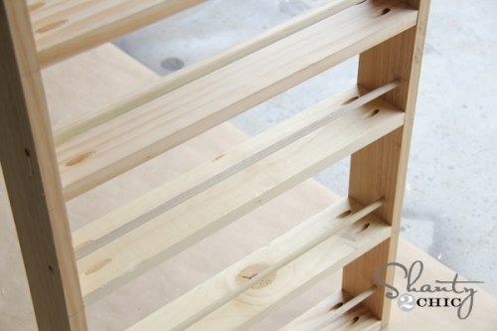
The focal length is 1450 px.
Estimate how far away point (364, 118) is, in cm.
227.7
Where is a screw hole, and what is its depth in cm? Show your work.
Location: (51, 26)
Opposite edges: (36, 32), (67, 20)
Size in the image = √((67 − 36)² + (32 − 20)²) = 33 px
True size ≈ 4.1 cm
Depth = focal length × true size / size in the image = 1450 × 4.1 / 33 = 180.2 cm
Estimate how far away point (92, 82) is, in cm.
314.8
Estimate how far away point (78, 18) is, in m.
1.80
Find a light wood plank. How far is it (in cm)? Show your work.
Location: (230, 200)
Opposite edges: (83, 283), (394, 110)
Size in the image = √((394 − 83)² + (283 − 110)²) = 356 px
True size ≈ 52.8 cm
Depth = focal length × true size / size in the image = 1450 × 52.8 / 356 = 215.1 cm
